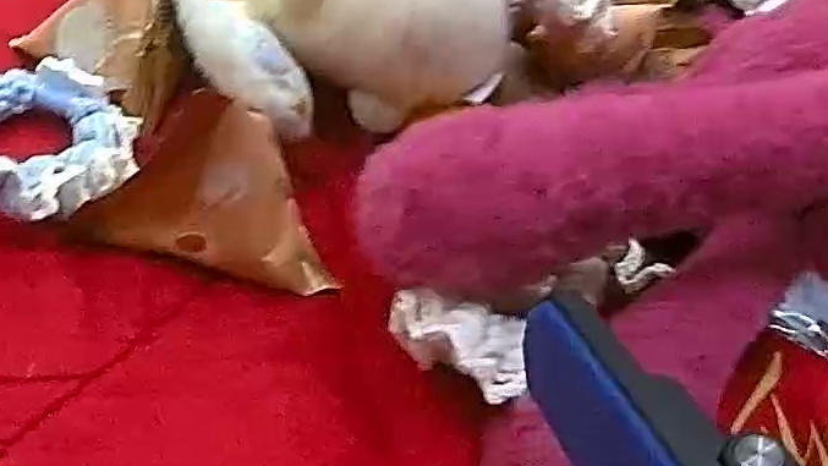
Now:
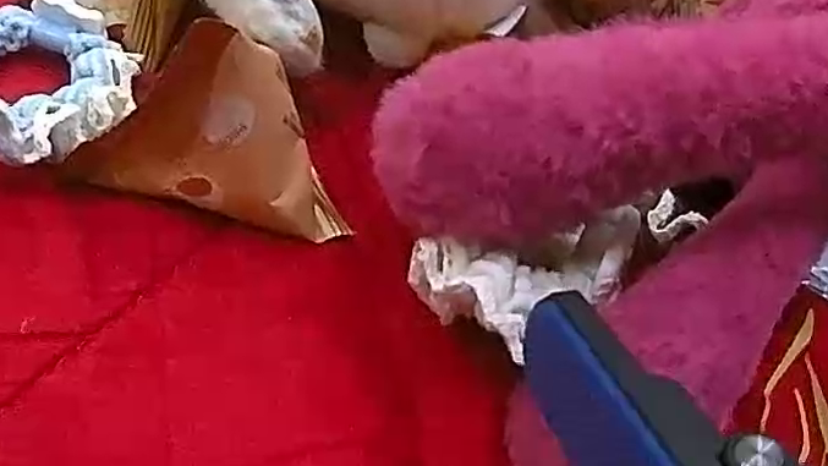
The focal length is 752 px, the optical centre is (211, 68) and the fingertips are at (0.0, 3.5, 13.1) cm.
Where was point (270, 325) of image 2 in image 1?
[261, 370]
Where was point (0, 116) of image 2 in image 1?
[10, 176]
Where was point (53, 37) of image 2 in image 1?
[56, 100]
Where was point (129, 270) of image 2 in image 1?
[128, 320]
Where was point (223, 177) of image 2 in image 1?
[217, 235]
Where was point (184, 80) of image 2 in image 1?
[182, 145]
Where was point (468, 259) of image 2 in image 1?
[444, 308]
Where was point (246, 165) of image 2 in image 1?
[239, 224]
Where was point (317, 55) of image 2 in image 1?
[306, 122]
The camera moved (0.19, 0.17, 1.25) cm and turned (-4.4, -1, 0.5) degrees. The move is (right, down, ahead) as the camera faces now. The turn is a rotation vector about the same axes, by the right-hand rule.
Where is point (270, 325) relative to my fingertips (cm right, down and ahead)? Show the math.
Same point in image 1: (261, 370)
Lens distortion: too large to triangulate
Depth by eye: about 14.8 cm
Right of the camera: about 1.2 cm
Down from the camera: about 5.3 cm
Offset = (right, down, depth) - fingertips = (1.2, 5.3, 14.8) - (0.0, 3.5, 13.1) = (1.2, 1.8, 1.7) cm
Between the fingers? no
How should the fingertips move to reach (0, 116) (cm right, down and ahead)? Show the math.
Same point in image 1: (10, 176)
Lens distortion: small
With the camera's turn undone = (10, 176) rotated by (4.4, 1, -0.5) degrees = (26, 119)
Parallax in x = 26 - 0 = 26 px
Pixels from centre = 26 - 211 = -185 px
Depth = (focal length * move right - pixels from centre * move ahead) / parallax = (752 * 0.19 - (-185) * 1.25) / 26 = (142.88 - (-231.25)) / 26 = 374.13 / 26 = 14.4 cm
Right of the camera: about -4.2 cm
Down from the camera: about 1.0 cm
Offset = (right, down, depth) - fingertips = (-4.2, 1.0, 14.4) - (0.0, 3.5, 13.1) = (-4.2, -2.5, 1.3) cm
Between the fingers? no
